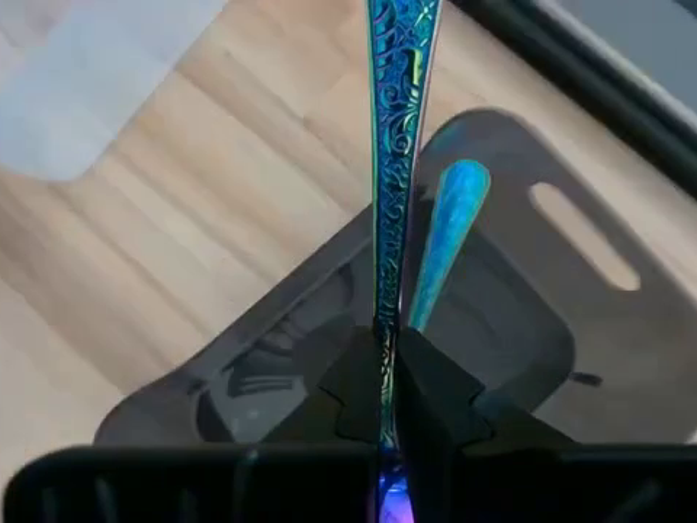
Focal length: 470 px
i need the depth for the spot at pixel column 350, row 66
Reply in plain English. Roughly 26.5 centimeters.
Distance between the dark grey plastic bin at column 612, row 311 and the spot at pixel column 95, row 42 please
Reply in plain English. About 31.7 centimeters, straight-line.
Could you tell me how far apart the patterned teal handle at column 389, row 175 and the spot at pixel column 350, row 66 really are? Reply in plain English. That's roughly 19.1 centimeters.
